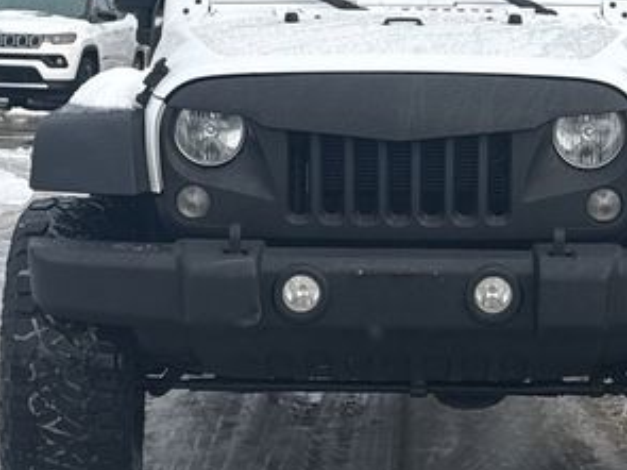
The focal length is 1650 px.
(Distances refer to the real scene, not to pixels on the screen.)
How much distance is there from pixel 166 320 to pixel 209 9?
64.9 inches

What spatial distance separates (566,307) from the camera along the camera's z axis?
4.10 m

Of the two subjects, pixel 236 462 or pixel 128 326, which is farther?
pixel 236 462

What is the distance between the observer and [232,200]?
430 centimetres

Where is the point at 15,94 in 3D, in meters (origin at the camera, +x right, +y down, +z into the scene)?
(-3.57, -1.69, 20.01)

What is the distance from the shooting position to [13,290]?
184 inches

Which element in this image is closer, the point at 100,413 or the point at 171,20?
the point at 100,413

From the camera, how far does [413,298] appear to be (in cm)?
411

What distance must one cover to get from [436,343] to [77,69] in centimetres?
1611

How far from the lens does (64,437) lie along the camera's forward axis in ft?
15.0

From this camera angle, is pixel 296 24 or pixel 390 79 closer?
pixel 390 79

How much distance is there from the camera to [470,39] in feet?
15.4

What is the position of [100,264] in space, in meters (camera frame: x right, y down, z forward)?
(-0.54, 0.07, 4.21)

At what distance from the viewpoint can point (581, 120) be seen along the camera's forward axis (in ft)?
14.1

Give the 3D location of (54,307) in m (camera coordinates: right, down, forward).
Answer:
(-0.66, 0.18, 4.28)

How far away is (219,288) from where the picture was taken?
4.13m

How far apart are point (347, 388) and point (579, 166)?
2.97 ft

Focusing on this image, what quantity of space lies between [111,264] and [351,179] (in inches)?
25.5

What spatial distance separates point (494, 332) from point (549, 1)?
1.71 m

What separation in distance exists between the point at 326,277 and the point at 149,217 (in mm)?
732

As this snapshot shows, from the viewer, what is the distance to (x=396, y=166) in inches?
168
